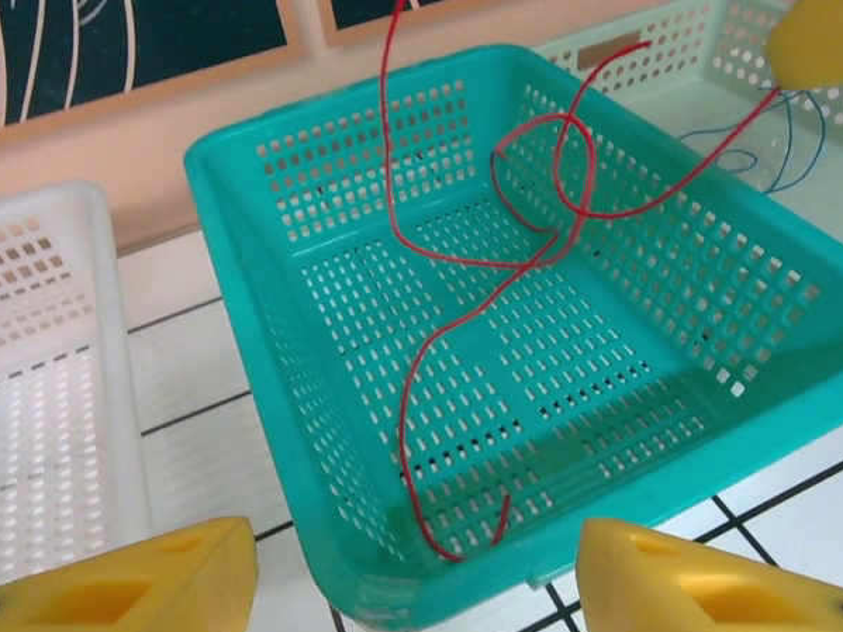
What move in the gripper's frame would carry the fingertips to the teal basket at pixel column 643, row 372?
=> right by 140 millimeters; down by 94 millimeters; forward by 224 millimeters
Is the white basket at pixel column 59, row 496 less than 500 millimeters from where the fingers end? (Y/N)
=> Y
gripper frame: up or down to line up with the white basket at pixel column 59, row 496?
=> down
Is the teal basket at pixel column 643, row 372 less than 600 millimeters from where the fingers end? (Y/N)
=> Y
